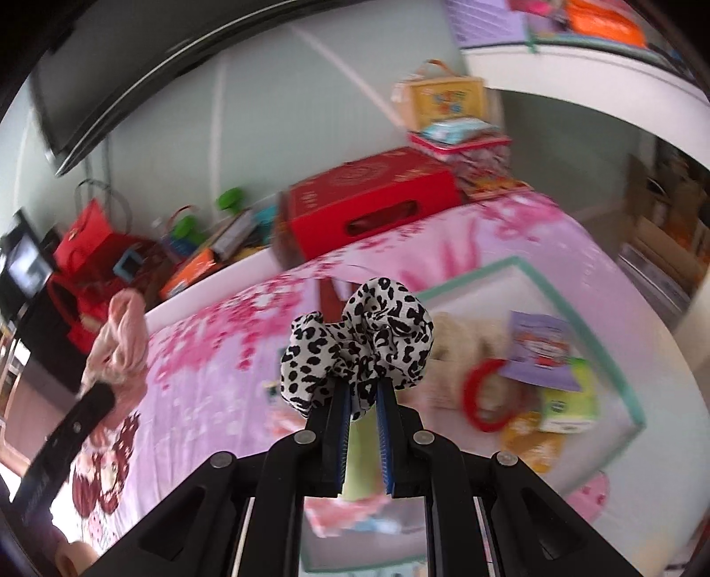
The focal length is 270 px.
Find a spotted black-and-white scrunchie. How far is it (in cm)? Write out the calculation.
Position in the image: (383, 337)
Edges: (281, 392), (429, 315)
Apparent size = √((429 - 281)² + (392 - 315)²) = 167 px
Physical size ≈ 7.2 cm
Distance = focal length × physical size / apparent size = 270 × 7.2 / 167 = 11.6 cm
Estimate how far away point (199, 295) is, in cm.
46.6
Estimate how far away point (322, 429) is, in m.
0.087
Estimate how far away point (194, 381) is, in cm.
34.1
